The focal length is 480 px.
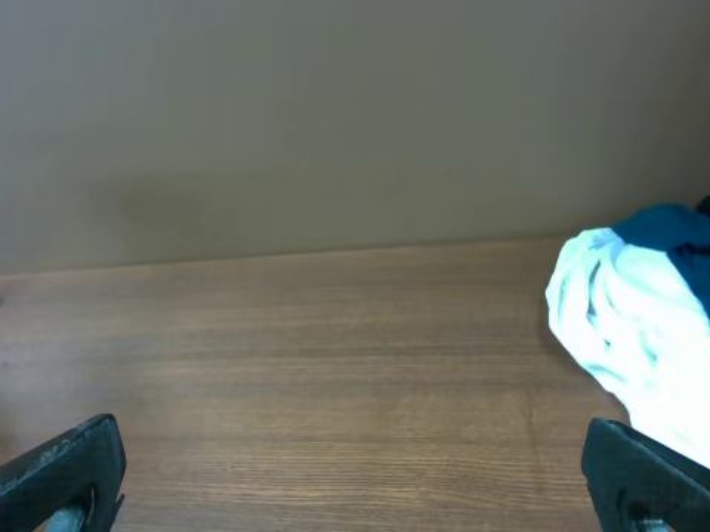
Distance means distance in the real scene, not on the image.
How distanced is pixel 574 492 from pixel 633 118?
424 mm

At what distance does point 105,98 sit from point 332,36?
11.01 inches

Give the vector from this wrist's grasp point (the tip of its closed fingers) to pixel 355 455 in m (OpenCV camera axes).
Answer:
(-0.001, 0.095, 0.232)

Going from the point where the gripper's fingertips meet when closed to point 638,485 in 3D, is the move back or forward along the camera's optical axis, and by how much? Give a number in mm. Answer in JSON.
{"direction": "back", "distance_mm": 18}

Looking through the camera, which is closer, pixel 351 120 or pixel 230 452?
pixel 230 452

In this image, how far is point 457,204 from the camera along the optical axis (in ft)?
1.942

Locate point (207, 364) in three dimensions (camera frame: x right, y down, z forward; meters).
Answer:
(-0.136, 0.091, 0.445)

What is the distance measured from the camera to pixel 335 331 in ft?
1.529

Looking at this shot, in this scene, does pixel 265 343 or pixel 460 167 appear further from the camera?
pixel 460 167

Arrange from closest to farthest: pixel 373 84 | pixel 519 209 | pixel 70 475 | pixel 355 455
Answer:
1. pixel 70 475
2. pixel 355 455
3. pixel 373 84
4. pixel 519 209

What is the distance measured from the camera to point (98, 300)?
59.6cm

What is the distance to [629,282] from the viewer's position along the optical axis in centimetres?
43.1

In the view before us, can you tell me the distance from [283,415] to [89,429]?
0.985 feet

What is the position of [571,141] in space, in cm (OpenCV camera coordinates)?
(24.8, -14.3, 54.1)

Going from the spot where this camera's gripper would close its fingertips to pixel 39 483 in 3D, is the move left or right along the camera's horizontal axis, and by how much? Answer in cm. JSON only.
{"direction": "left", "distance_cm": 4.8}

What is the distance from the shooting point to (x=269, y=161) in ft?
1.929

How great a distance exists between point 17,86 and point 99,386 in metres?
0.389

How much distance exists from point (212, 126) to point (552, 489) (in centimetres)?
50.7

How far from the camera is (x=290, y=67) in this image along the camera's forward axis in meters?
0.530

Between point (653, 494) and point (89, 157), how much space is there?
26.72 inches

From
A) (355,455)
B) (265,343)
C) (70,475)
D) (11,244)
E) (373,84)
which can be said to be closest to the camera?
(70,475)

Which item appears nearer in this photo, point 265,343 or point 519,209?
point 265,343

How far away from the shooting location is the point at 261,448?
0.344m

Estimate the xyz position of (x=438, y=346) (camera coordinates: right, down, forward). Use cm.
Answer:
(7.4, 7.1, 42.6)

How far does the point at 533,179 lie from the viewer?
567 millimetres

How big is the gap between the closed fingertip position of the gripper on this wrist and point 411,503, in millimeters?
225

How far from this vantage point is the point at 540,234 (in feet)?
1.971
